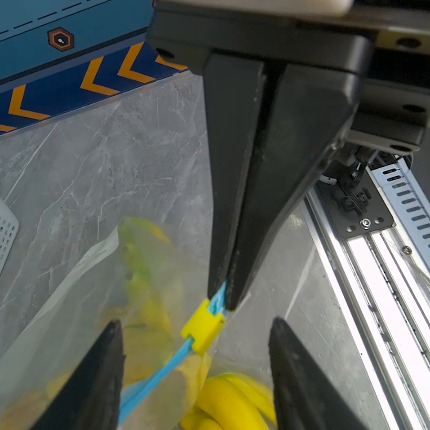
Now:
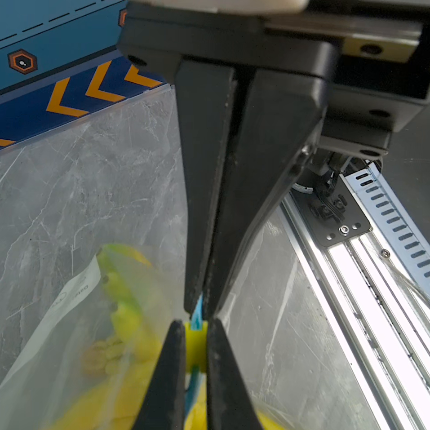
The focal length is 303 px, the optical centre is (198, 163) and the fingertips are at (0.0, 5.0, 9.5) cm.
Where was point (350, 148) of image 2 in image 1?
[379, 143]
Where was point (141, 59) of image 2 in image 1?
[169, 52]
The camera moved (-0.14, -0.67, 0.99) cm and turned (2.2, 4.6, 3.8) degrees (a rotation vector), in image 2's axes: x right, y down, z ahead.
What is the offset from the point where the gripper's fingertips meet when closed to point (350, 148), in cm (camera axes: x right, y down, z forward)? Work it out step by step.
Match in image 1: (379, 143)
Lens distortion: small
Corrected for the turn = (379, 143) rotated by (-2.2, -4.6, -3.8) degrees = (346, 145)
Disparity in x = 346 - 350 = -4 px, too small to triangulate
Estimated depth ~ 12.7 cm
Right of the camera = (x - centre x) * depth / focal length = (350 - 198) * 12.7 / 303 = 6.4 cm
Down from the camera = (y - centre y) * depth / focal length = (148 - 163) * 12.7 / 303 = -0.6 cm
Offset = (right, down, depth) - fingertips = (6.4, -0.6, 12.7) - (0.0, 5.0, 9.5) = (6.4, -5.6, 3.2) cm
Between the fingers? no
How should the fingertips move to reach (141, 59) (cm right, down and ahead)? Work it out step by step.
Match in image 1: (169, 52)
Lens distortion: small
Corrected for the turn = (169, 52) rotated by (-2.2, -4.6, -3.8) degrees = (138, 67)
Disparity in y = 67 - 59 = 8 px, too small to triangulate
Estimated depth ~ 11.5 cm
Right of the camera ~ -2.2 cm
Down from the camera ~ -3.7 cm
Offset = (right, down, depth) - fingertips = (-2.2, -3.7, 11.5) - (0.0, 5.0, 9.5) = (-2.2, -8.7, 2.0) cm
Between the fingers? no
